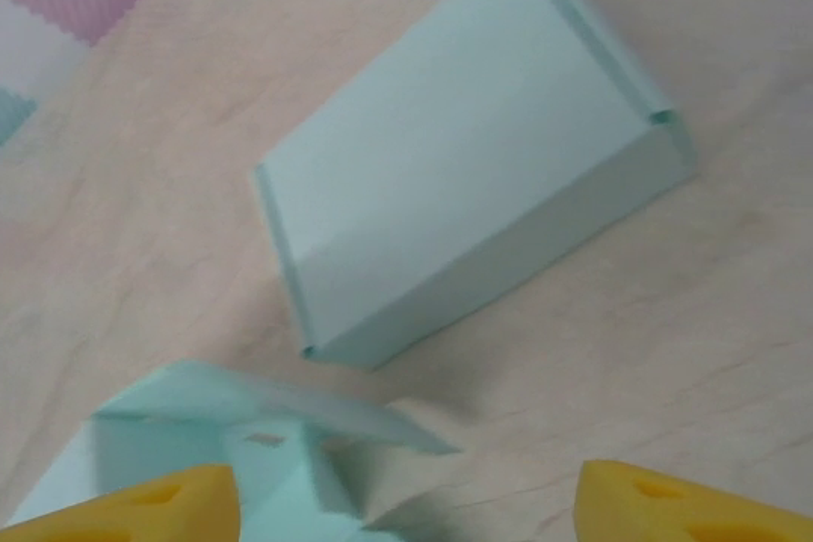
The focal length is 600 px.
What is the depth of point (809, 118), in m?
0.188
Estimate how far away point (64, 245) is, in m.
0.448
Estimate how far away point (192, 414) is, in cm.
19.8
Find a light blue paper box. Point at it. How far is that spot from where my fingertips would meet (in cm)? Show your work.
Where the fingertips would meet: pixel (404, 493), depth ~ 9.3 cm
Light blue paper box: pixel (508, 130), depth ~ 20.1 cm
Forward = object depth - fingertip depth = 20.1 - 9.3 = 10.8 cm
Right of the fingertips ~ 3.7 cm
Down from the fingertips ~ -8.2 cm
Total distance = sqrt(forward**2 + right**2 + down**2) = sqrt(10.8**2 + 3.7**2 + (-8.2)**2) = 14.1 cm
